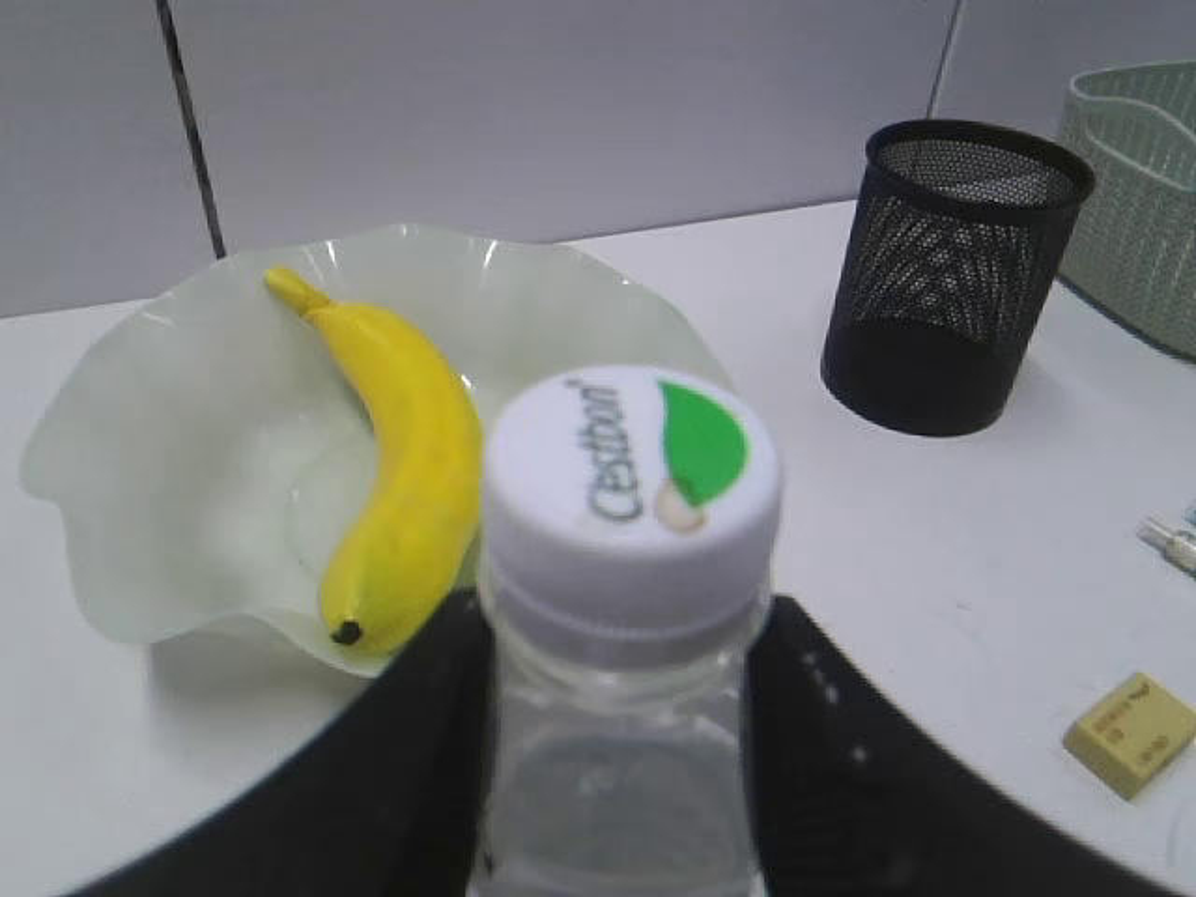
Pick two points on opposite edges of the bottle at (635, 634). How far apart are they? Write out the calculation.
Real size ≈ 2.7 cm
Edges: (494, 628), (751, 639)
Apparent size = √((751 - 494)² + (639 - 628)²) = 257 px
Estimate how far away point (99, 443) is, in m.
0.282
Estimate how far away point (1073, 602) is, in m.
0.302
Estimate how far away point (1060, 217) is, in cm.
31.1
